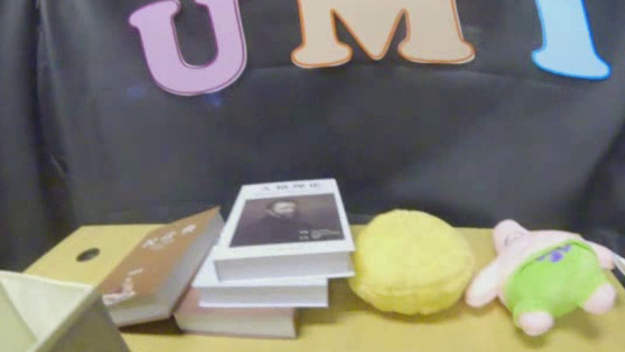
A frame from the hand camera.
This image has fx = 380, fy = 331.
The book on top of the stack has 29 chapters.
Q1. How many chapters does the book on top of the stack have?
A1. 29 chapters

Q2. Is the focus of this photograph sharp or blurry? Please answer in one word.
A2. Blurry

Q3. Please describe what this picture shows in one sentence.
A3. The picture shows several books and two plush toys on a light wooden surface, in front of a dark cloth backdrop with large colourful letters.

Q4. Taking depth into account, what's the distance between pixel (81, 344) and the yellow round plush @ (414, 262) (inches)?
A4. 14.5 inches

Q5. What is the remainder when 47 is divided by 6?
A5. The remainder is 5.

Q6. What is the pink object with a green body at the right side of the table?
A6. It appears to be a soft plush toy.

